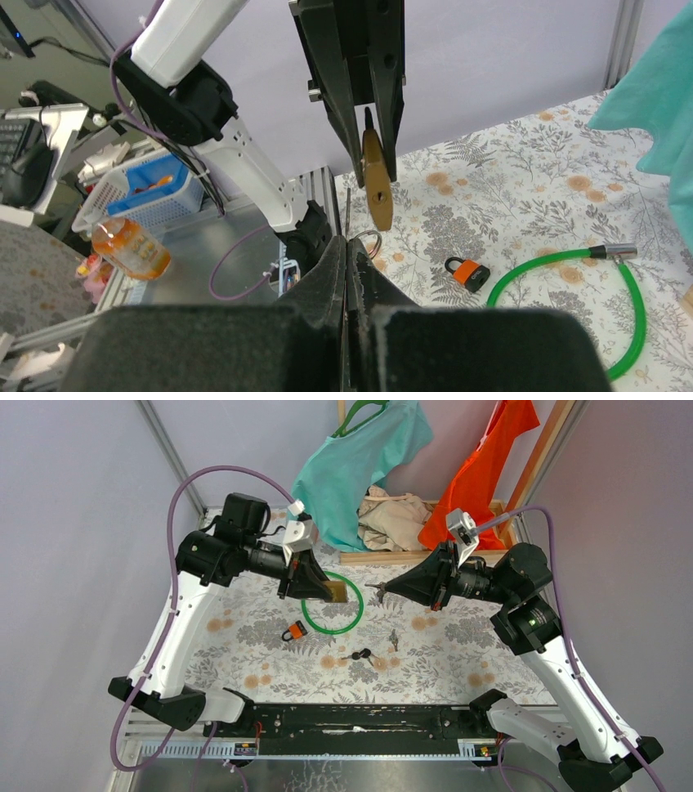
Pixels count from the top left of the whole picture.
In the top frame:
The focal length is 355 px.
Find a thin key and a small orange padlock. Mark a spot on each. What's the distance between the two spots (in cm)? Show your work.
Thin key: pixel (347, 213), depth ≈ 77.7 cm
Small orange padlock: pixel (467, 273), depth ≈ 56.6 cm
Offset in the image plane ≈ 21.5 cm
Depth offset = 77.7 − 56.6 = 21.1 cm
Total distance = √(offset in the image plane² + depth offset²) = √(21.5² + 21.1²) = 30.1 cm
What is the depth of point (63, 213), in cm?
247.0
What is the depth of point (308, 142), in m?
0.876
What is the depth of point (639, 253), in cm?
52.8
